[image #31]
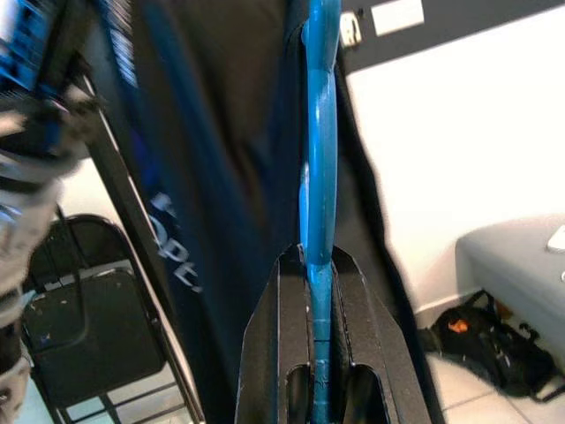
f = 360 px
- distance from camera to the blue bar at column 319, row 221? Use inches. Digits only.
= 3.2
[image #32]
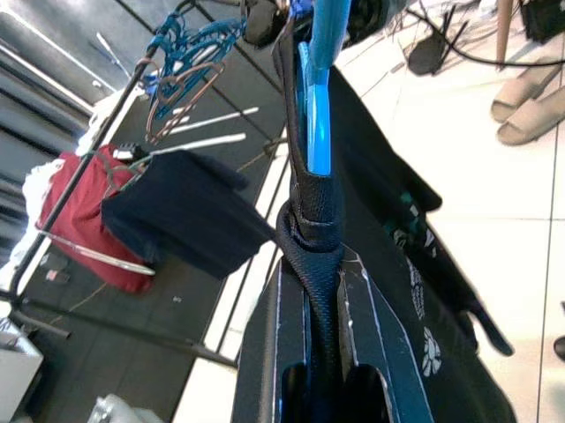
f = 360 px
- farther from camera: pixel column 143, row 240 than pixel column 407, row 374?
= yes
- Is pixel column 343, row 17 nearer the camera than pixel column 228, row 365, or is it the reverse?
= pixel column 343, row 17
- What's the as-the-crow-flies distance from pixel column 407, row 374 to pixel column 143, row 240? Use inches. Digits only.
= 40.7
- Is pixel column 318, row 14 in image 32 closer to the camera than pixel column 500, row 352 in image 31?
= yes
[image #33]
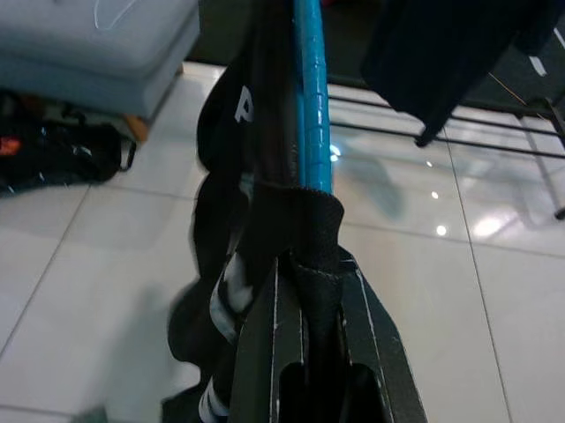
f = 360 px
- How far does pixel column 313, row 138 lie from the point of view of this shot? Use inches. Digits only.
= 3.4
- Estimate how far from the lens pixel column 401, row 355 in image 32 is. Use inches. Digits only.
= 2.6
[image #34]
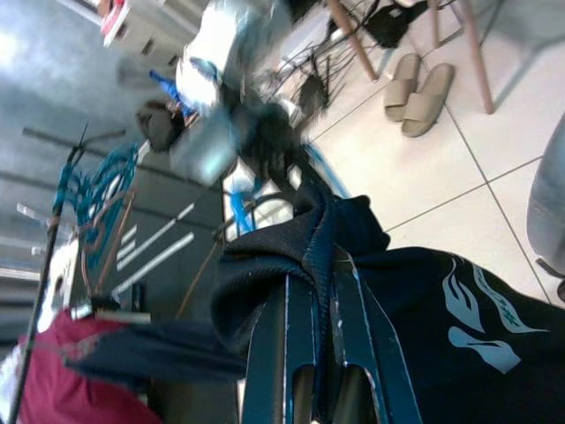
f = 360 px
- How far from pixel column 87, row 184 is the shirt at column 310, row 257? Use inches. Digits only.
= 47.7
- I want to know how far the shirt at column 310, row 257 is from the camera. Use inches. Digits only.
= 3.1
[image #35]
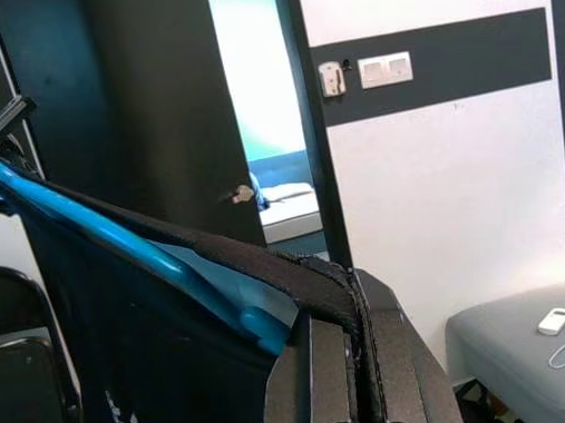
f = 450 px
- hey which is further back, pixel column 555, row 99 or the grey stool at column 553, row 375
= pixel column 555, row 99
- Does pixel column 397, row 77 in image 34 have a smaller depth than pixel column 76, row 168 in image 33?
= no
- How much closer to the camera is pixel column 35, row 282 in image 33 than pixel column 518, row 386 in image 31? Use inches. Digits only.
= 5.7
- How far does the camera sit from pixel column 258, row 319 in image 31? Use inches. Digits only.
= 2.9
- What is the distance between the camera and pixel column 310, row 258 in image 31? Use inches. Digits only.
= 3.3
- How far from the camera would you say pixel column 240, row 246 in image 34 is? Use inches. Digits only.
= 3.7
